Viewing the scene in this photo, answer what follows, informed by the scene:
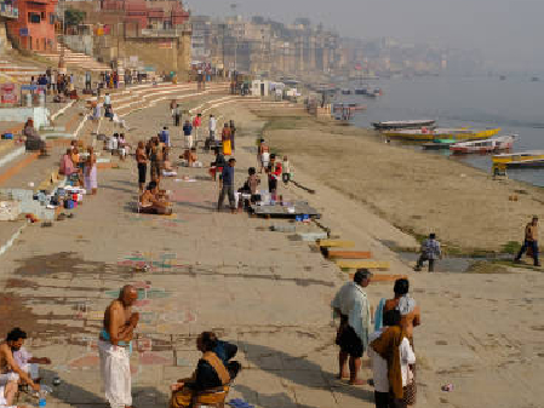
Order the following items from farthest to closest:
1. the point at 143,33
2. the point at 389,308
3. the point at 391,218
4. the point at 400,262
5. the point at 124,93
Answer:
the point at 143,33 → the point at 124,93 → the point at 391,218 → the point at 400,262 → the point at 389,308

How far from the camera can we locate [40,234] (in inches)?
474

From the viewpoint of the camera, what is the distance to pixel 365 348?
733 centimetres

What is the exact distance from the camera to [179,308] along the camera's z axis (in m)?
9.07

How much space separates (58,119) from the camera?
24203 mm

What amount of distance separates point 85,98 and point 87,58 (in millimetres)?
22428

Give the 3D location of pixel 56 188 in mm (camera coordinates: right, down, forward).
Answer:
(-5148, -383, 14844)

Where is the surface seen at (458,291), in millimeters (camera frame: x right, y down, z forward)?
(3470, 1641, 12391)

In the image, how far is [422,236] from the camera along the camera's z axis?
67.7 feet

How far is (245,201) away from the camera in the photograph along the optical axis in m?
16.4

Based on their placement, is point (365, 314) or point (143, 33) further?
point (143, 33)

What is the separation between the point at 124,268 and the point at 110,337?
469cm

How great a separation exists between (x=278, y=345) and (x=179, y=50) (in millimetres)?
72339

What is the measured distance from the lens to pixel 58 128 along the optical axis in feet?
70.6

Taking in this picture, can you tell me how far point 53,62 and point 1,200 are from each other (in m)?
35.7

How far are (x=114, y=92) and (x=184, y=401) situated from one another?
115ft

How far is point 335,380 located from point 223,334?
1675 mm

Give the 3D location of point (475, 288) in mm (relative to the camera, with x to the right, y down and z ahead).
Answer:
(3863, 1629, 12678)

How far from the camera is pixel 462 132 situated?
5829 cm

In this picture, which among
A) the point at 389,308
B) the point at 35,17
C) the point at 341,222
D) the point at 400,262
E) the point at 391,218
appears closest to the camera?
the point at 389,308

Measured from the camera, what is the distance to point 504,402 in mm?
7593

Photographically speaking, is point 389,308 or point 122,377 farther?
point 389,308
